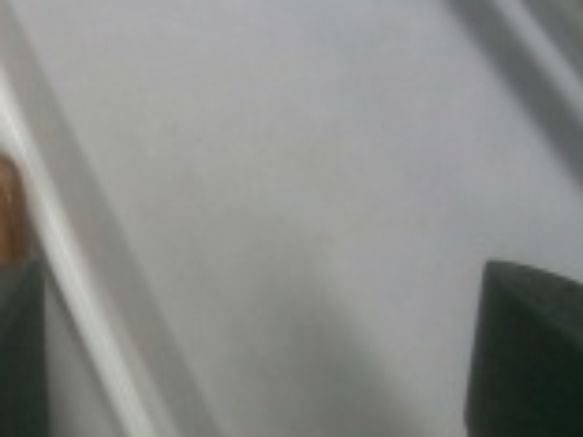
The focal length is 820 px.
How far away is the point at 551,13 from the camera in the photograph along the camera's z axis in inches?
6.22

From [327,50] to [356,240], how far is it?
0.036 meters

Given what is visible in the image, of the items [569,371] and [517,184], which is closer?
[569,371]

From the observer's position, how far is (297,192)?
0.149 meters

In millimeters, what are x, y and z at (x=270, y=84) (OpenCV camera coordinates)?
(-4, -25, 153)

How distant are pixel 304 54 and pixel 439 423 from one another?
0.071 m

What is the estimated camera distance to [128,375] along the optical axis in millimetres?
141

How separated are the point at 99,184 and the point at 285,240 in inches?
1.40

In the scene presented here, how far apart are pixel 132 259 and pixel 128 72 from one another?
0.116 ft

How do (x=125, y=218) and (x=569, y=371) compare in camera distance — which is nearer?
(x=569, y=371)

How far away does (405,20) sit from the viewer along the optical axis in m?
0.156

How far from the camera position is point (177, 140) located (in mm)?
149

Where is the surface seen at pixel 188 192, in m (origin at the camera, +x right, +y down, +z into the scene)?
(-0.019, -0.005, 0.148)

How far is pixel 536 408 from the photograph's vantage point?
0.088 meters

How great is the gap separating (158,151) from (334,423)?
5.8 cm

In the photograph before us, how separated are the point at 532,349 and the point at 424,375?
0.057 m

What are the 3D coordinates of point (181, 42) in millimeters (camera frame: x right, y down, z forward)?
(-21, -33, 153)

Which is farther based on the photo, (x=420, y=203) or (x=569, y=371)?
(x=420, y=203)

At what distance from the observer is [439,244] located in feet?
0.487

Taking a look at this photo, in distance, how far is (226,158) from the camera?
0.149 meters

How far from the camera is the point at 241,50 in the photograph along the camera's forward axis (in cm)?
15.4
